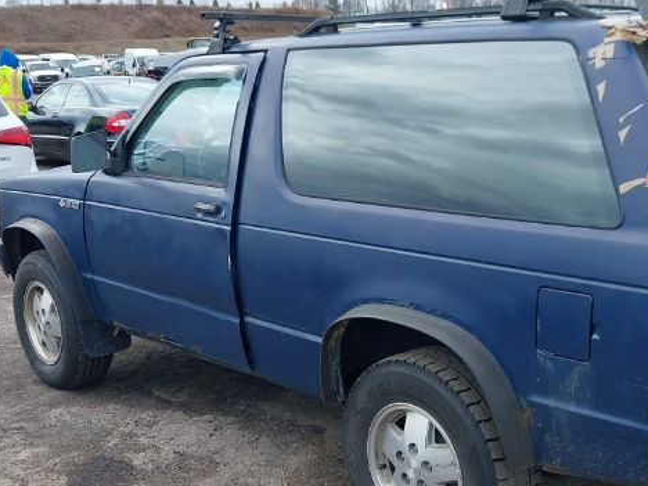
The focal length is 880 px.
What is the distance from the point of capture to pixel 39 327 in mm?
5315

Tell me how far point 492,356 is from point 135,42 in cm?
8269

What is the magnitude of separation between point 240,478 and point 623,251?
2.25m

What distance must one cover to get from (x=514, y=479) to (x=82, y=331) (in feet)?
9.35

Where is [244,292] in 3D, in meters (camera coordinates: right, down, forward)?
(-0.34, 0.22, 3.84)

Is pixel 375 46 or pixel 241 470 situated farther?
pixel 241 470

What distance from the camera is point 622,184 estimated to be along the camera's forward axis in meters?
2.55

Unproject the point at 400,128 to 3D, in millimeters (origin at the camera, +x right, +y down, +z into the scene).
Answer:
(284, -419, 3260)

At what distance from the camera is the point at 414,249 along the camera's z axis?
303 centimetres

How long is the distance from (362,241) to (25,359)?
134 inches

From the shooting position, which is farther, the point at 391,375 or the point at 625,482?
the point at 391,375

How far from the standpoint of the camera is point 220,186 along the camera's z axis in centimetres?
395

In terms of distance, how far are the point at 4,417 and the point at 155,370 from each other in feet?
3.06

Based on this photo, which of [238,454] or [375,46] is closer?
[375,46]

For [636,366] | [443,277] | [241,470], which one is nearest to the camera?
[636,366]

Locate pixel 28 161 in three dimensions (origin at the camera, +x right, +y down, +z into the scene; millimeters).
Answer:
(-2786, -761, 8861)

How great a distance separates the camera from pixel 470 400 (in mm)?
2874

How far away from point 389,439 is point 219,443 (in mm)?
1410

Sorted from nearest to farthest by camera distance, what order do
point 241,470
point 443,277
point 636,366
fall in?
point 636,366 < point 443,277 < point 241,470

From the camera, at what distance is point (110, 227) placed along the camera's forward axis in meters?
4.56

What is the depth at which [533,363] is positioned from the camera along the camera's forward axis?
271 cm

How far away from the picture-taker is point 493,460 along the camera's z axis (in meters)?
2.83

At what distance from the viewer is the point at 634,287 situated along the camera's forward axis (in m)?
2.44
